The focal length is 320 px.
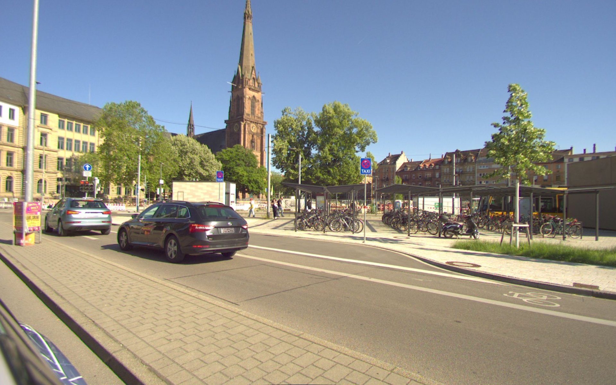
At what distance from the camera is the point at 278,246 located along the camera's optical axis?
11.5 meters

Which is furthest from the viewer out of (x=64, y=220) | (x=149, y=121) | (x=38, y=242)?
(x=149, y=121)

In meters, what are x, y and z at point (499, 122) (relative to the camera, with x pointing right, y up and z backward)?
(7.13, 2.44, -11.66)

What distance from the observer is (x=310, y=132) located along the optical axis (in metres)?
66.1

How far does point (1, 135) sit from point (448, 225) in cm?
7799

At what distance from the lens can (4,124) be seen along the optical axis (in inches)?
2356

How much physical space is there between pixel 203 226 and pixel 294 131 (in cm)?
5848

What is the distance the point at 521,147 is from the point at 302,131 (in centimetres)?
5947

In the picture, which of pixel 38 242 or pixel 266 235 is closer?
pixel 38 242

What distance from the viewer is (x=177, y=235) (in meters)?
7.81

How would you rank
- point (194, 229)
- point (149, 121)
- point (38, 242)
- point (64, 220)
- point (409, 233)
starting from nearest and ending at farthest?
1. point (194, 229)
2. point (38, 242)
3. point (64, 220)
4. point (409, 233)
5. point (149, 121)

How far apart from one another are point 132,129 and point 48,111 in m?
19.9

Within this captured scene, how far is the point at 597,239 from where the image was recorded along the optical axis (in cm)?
1581

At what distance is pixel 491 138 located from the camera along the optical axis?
41.4ft

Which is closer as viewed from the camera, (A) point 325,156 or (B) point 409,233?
(B) point 409,233

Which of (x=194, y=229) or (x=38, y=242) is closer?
(x=194, y=229)

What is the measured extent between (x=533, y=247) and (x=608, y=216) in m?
15.5

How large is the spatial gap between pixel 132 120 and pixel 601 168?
2660 inches

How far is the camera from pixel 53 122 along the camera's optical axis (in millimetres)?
66968

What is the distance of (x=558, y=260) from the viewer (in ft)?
30.4

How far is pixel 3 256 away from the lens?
7.87 m

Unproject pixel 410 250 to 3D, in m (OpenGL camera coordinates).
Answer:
(3.50, -1.87, -10.47)

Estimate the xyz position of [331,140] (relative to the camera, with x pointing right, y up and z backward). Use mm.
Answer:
(5340, 9442, -60786)
